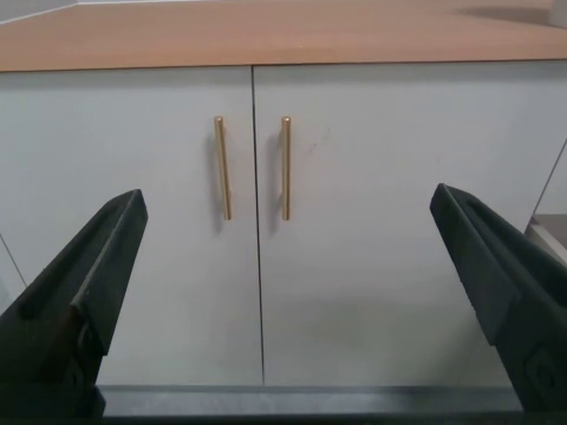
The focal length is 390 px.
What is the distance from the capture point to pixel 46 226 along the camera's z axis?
529mm

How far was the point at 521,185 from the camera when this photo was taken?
20.55 inches

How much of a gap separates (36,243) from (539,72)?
27.38 inches

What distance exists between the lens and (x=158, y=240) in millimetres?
550

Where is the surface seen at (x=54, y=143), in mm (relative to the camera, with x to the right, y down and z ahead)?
(-288, -87, 460)

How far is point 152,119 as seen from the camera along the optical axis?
44.7 centimetres

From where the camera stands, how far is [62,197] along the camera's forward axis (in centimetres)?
50.4

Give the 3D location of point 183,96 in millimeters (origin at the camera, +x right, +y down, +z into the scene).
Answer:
(-116, -133, 432)

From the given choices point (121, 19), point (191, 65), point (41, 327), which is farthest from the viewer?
point (121, 19)

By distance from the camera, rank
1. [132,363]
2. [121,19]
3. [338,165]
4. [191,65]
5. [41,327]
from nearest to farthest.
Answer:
[41,327], [191,65], [338,165], [121,19], [132,363]

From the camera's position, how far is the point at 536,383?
8.0 cm

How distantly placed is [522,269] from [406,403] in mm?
880

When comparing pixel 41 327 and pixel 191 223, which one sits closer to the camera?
pixel 41 327

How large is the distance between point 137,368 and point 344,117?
619 millimetres

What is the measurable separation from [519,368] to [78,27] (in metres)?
0.658

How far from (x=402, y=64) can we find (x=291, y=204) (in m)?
0.218

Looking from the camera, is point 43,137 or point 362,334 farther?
point 362,334

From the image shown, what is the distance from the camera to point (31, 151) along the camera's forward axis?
46.5 centimetres

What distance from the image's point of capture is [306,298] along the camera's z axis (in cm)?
62.9

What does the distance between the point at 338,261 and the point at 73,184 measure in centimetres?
39.1

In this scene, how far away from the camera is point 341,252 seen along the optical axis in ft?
1.888

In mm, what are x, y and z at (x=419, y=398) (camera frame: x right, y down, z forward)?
(302, 415, 855)
